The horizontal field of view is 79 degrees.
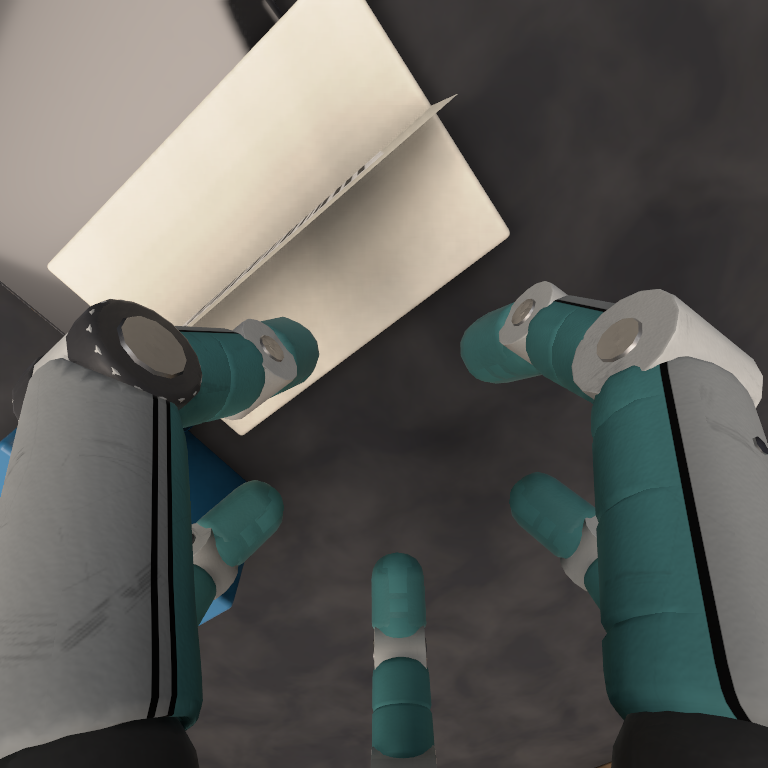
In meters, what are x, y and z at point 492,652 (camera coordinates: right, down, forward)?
(0.067, 0.166, 0.286)

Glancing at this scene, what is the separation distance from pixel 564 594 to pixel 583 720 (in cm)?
14.2

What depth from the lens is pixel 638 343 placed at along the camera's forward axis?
0.205 feet

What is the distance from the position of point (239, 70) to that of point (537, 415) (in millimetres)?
167

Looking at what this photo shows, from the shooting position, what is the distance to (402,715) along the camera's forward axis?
13.0cm

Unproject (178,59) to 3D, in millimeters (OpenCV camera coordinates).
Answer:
(-59, -93, 132)

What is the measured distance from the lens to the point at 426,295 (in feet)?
0.54

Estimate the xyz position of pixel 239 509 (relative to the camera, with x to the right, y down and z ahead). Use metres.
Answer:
(-0.043, 0.037, 0.136)

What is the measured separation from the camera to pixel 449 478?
219mm

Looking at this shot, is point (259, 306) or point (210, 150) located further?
point (259, 306)

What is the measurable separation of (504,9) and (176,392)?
14.8cm

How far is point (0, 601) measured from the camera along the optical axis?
4.0 centimetres

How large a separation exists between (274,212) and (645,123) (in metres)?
0.12

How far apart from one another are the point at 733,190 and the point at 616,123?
51mm

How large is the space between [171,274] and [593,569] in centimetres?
15.8

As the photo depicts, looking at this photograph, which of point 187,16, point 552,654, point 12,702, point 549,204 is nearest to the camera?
point 12,702

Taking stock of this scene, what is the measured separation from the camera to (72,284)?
15.7 cm

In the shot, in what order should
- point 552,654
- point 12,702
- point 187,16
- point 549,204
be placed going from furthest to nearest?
1. point 552,654
2. point 549,204
3. point 187,16
4. point 12,702

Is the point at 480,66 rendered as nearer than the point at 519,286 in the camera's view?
Yes

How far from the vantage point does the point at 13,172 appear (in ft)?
0.47

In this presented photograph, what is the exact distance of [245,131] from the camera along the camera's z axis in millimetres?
138

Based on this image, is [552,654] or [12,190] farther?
[552,654]

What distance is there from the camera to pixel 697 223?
167 millimetres
